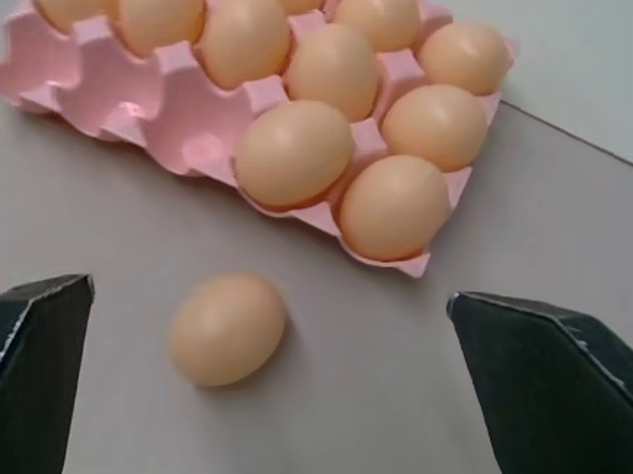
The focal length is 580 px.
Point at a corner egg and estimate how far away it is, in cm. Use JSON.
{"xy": [394, 206], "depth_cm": 22.3}
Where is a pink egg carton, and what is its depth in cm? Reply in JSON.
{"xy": [158, 104], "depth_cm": 26.5}
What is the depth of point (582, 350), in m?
0.07
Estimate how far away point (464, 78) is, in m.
0.26
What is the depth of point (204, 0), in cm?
27.5
